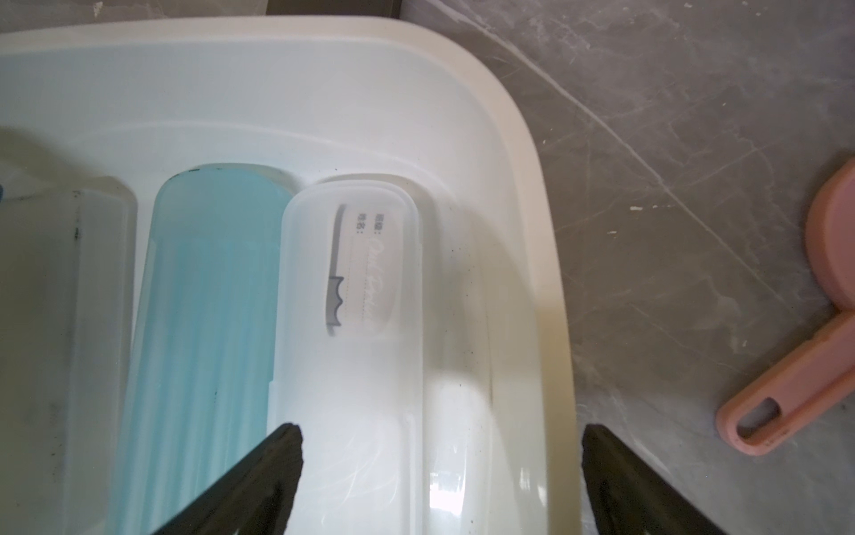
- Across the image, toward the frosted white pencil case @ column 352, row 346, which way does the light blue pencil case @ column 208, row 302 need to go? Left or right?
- Right
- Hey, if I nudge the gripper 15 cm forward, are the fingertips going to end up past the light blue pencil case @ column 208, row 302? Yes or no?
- Yes
